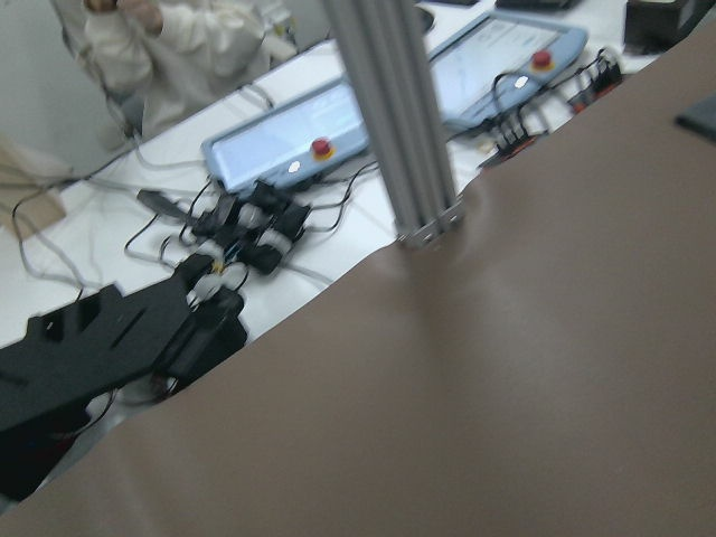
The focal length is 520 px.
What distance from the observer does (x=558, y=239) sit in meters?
0.443

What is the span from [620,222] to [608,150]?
3.24 inches

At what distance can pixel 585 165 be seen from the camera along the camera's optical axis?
0.479 m

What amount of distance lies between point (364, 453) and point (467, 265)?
0.177 metres

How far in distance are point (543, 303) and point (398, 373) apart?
128 mm

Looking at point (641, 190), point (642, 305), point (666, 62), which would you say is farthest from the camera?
point (666, 62)

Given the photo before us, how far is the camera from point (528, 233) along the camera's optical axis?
1.480 feet

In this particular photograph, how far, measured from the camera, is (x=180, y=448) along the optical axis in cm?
41.0

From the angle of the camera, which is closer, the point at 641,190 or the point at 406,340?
the point at 406,340

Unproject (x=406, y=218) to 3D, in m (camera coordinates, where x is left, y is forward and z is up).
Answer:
(-0.041, 0.447, 0.045)

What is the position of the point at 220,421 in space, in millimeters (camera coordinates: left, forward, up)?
(110, 416, -119)

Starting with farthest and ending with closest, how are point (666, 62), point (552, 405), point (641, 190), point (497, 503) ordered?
1. point (666, 62)
2. point (641, 190)
3. point (552, 405)
4. point (497, 503)

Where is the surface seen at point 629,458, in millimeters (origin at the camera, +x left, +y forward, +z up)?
(-182, 349, -126)

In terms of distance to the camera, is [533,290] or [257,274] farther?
[257,274]

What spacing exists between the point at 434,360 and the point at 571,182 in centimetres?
21.0

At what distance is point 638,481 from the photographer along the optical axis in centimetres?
34.1

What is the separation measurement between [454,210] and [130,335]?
0.291 metres

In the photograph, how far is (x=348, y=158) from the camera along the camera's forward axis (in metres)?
0.754

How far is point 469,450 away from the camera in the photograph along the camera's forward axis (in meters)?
0.371

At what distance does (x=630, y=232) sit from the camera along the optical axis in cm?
43.5

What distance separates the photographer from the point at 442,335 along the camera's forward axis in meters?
0.419

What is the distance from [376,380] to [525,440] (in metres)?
0.117

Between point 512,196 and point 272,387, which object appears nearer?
point 272,387
